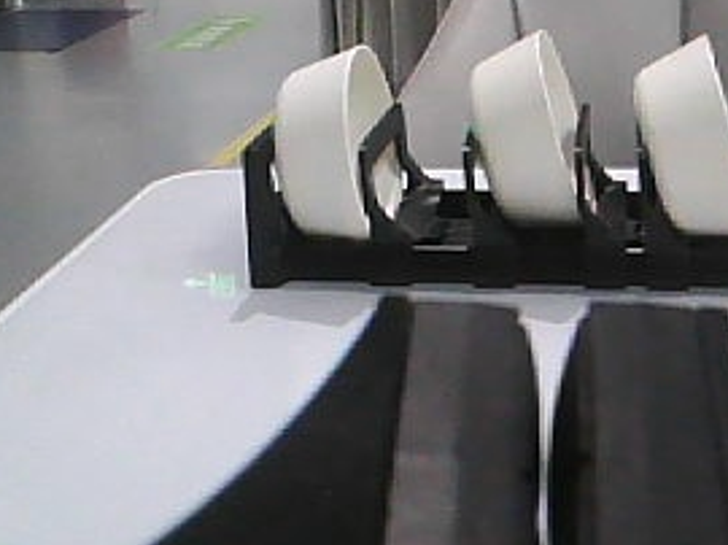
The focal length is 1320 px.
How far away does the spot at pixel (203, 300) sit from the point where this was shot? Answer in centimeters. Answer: That's 74.7 centimeters.
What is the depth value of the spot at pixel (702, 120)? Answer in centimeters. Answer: 67.2 centimeters.
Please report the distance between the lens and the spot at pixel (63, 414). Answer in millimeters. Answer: The depth is 634 millimeters.
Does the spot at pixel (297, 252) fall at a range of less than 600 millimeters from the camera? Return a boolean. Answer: False
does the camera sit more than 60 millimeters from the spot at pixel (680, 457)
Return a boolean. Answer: True
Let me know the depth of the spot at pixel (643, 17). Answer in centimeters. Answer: About 104.2 centimeters from the camera.
